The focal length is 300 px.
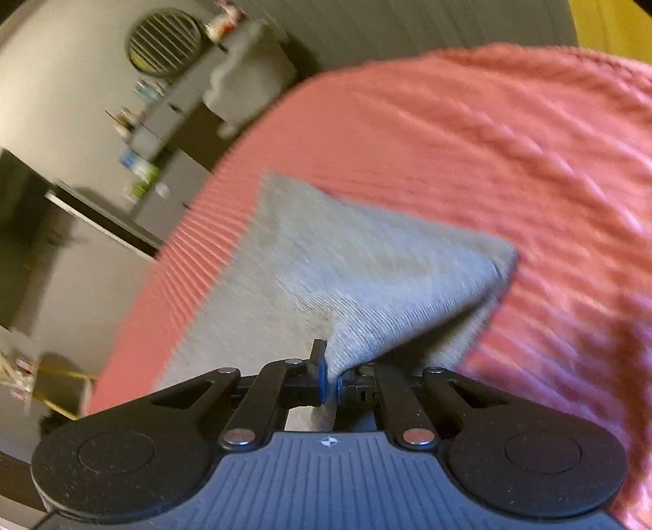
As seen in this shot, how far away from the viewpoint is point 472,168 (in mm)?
250

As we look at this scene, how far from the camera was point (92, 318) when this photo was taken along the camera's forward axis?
5.109 feet

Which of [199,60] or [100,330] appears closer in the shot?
[199,60]

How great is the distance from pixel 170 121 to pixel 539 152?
1453 millimetres

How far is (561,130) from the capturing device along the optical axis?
20.4cm

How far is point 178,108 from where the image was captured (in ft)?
3.679

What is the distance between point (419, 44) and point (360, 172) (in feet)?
3.118

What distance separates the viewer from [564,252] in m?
0.172

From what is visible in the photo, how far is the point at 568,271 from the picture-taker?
0.165m

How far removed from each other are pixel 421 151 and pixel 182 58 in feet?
5.765

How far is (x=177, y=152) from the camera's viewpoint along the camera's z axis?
1.215 metres

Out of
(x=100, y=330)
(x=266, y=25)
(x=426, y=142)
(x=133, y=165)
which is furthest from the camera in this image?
(x=100, y=330)

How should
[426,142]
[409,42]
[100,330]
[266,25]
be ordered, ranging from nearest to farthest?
[426,142]
[409,42]
[266,25]
[100,330]

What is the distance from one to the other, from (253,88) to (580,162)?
1.292m

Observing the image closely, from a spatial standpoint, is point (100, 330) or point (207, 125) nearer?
point (207, 125)

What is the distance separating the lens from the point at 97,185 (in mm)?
1267

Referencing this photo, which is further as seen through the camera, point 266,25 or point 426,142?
point 266,25

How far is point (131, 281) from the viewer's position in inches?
66.07

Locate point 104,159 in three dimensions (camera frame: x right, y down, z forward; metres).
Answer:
(-1.269, -0.660, 1.235)

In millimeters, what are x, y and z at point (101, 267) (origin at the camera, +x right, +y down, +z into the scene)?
(-1465, -71, 1518)

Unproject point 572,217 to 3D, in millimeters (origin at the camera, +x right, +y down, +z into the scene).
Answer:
(185, -47, 178)

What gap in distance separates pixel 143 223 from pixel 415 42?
140.3cm

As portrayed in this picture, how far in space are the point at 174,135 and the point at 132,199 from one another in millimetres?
448
